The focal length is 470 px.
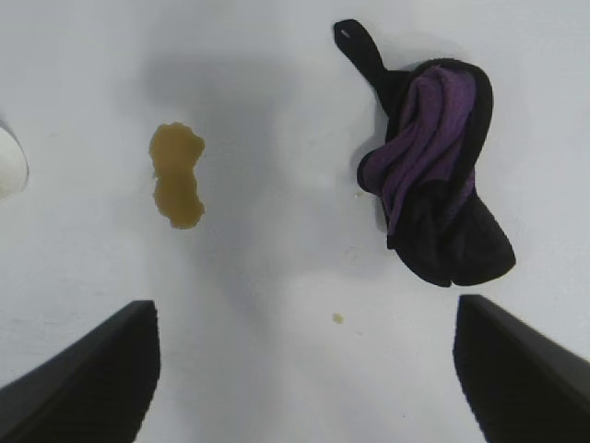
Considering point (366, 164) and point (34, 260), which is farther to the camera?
point (34, 260)

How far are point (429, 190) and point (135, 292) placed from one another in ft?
0.693

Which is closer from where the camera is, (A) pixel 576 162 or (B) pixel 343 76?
(A) pixel 576 162

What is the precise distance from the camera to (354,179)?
27.3 centimetres

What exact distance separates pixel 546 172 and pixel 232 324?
199mm

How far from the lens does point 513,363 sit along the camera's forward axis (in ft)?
0.307

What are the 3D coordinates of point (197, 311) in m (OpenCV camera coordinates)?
(-0.065, 0.065, 0.309)

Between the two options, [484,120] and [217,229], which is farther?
[217,229]

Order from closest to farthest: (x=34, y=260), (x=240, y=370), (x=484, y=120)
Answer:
(x=484, y=120)
(x=240, y=370)
(x=34, y=260)

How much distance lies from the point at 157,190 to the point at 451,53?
200 mm

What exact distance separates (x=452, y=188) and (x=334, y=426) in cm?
15.6

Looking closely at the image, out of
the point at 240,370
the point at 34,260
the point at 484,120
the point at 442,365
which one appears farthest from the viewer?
the point at 34,260

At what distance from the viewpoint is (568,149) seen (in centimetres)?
23.7

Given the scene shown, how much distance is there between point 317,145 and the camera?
0.280 meters

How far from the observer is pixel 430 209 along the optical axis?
22.6 centimetres

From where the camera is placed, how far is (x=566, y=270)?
0.238 m

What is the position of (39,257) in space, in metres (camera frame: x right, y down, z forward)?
(-0.191, 0.035, 0.352)

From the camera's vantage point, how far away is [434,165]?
0.726ft

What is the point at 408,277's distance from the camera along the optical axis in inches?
10.36

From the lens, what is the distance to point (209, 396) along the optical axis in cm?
30.5

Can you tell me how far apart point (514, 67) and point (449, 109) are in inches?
2.33

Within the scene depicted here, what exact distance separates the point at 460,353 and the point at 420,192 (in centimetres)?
11.7

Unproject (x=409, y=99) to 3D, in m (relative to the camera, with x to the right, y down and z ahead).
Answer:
(0.054, -0.054, 0.227)
